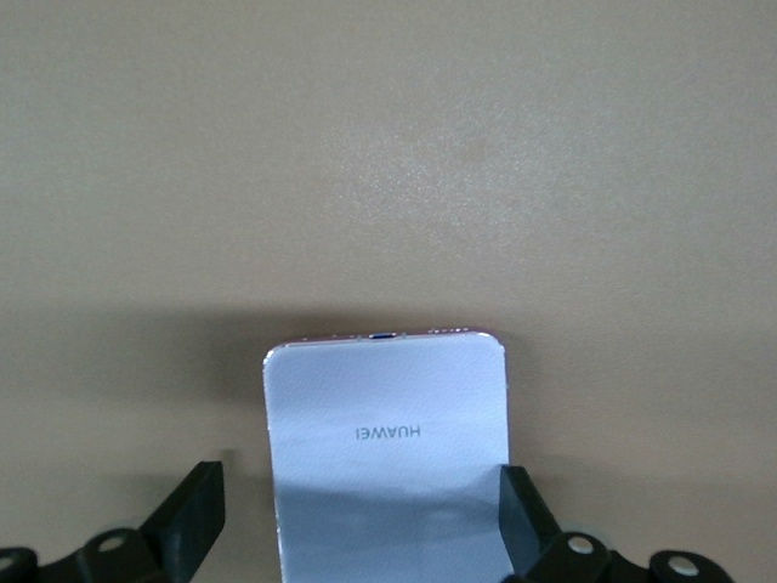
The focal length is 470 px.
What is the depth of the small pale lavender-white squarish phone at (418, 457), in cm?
14.2
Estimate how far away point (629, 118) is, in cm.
14.8
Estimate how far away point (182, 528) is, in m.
0.121
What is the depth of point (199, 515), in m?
0.132
